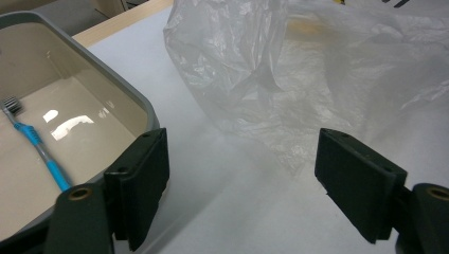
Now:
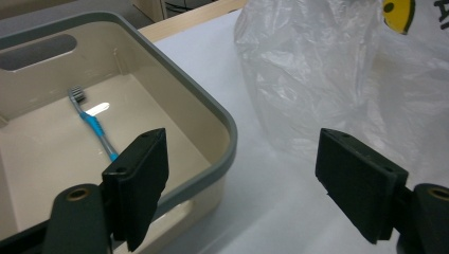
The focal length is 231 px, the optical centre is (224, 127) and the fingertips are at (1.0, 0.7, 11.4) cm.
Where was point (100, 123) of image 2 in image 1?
[37, 132]
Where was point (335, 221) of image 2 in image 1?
[283, 197]
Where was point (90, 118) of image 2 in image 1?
[25, 127]
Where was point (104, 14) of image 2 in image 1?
[24, 14]
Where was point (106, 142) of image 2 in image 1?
[42, 150]
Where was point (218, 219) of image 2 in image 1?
[167, 211]
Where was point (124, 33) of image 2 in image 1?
[51, 34]
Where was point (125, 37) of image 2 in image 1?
[54, 38]
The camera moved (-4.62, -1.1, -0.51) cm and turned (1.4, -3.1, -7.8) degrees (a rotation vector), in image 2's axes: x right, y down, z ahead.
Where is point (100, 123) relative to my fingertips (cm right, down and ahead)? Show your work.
Same point in image 1: (37, 132)
Lens distortion: small
Corrected for the turn = (37, 132) rotated by (-1.4, 3.1, 7.8) degrees = (58, 114)
Disparity in x = 58 - 100 = -42 px
Pixels from centre = 58 - 224 = -166 px
Depth = (focal length * move right - pixels from centre * move ahead) / disparity = (231 * (-4.62) - (-166) * (-0.51)) / (-42) = (-1067.22 - 84.66) / (-42) = -1151.88 / (-42) = 27.4 cm
Right of the camera: about -14.9 cm
Down from the camera: about -0.4 cm
Offset = (right, down, depth) - fingertips = (-14.9, -0.4, 27.4) - (1.0, 0.7, 11.4) = (-15.9, -1.1, 16.0) cm
Between the fingers? no
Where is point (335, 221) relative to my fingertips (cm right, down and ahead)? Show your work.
Same point in image 1: (283, 197)
Lens distortion: small
Corrected for the turn = (283, 197) rotated by (-1.4, 3.1, 7.8) degrees = (286, 213)
Disparity in x = 286 - 335 = -49 px
Pixels from centre = 286 - 224 = 62 px
Depth = (focal length * move right - pixels from centre * move ahead) / disparity = (231 * (-4.62) - 62 * (-0.51)) / (-49) = (-1067.22 - (-31.62)) / (-49) = -1035.6 / (-49) = 21.1 cm
Right of the camera: about 10.3 cm
Down from the camera: about 8.8 cm
Offset = (right, down, depth) - fingertips = (10.3, 8.8, 21.1) - (1.0, 0.7, 11.4) = (9.3, 8.1, 9.7) cm
Between the fingers? no
